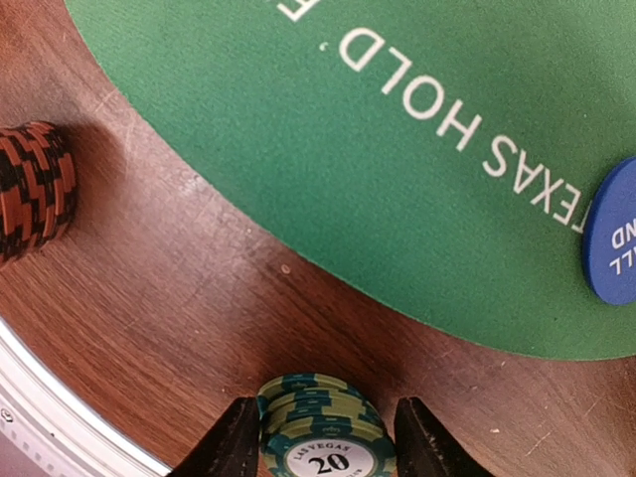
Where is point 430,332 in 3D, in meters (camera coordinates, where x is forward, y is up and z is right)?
(0.092, -0.028, 0.031)

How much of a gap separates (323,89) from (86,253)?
0.087 metres

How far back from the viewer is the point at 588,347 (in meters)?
0.090

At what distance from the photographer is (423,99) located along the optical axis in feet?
0.234

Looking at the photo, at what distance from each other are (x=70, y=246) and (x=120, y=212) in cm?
2.8

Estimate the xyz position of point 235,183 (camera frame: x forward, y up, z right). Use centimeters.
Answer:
(7.9, 1.3, -2.1)

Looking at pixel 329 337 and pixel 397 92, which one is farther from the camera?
pixel 329 337

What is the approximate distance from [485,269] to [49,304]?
0.491 feet

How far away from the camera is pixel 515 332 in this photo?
3.47 inches

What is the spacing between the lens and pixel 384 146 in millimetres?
75

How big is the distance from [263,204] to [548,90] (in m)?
0.079

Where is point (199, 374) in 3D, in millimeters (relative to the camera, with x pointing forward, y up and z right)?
(100, -46, -41)

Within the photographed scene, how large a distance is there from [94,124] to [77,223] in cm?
3.2

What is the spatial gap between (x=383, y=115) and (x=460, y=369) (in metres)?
0.079

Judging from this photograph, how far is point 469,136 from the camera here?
0.073m

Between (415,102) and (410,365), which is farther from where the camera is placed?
(410,365)

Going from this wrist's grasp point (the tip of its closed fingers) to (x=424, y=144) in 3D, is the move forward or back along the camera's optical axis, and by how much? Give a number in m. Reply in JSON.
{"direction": "back", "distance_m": 0.018}

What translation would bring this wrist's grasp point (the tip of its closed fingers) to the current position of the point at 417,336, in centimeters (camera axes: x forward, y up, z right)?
(0.0, 2.6, 2.6)

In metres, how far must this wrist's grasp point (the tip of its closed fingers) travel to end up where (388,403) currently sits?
0.022

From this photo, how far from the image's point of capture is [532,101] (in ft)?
0.227

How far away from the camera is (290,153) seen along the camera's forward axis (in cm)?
7.7

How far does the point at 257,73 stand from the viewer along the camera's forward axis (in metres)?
0.071

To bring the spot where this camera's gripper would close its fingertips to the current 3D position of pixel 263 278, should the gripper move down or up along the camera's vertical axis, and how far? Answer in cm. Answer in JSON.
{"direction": "up", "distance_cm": 4.3}

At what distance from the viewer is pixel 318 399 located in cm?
8.8
